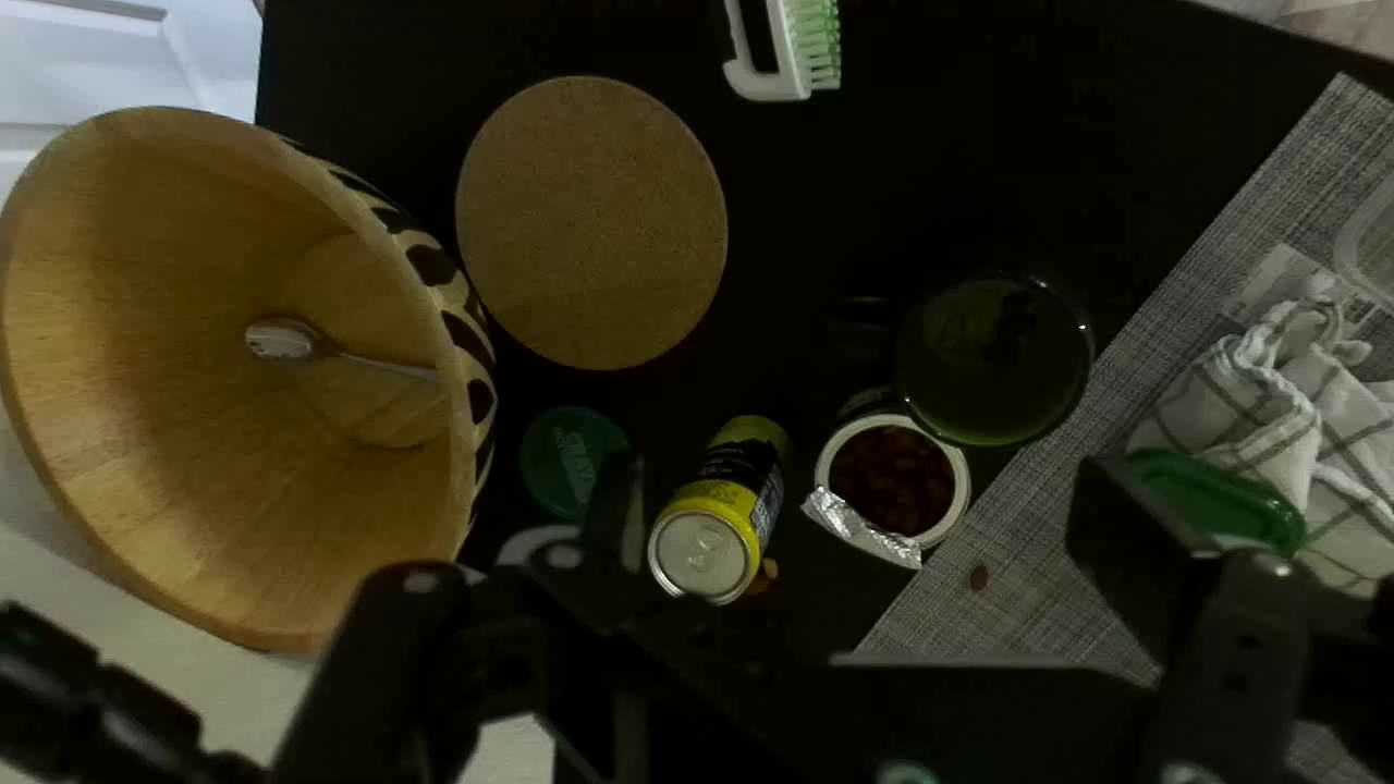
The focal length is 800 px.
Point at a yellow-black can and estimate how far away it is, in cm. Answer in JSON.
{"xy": [723, 512], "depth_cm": 38.9}
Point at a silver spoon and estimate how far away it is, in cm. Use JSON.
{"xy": [282, 339], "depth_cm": 56.8}
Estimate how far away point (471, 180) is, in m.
0.52
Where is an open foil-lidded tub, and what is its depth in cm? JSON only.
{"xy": [894, 478], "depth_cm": 46.6}
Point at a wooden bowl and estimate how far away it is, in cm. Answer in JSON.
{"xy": [163, 491], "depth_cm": 52.3}
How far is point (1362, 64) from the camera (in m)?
0.39
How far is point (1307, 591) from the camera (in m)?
0.11
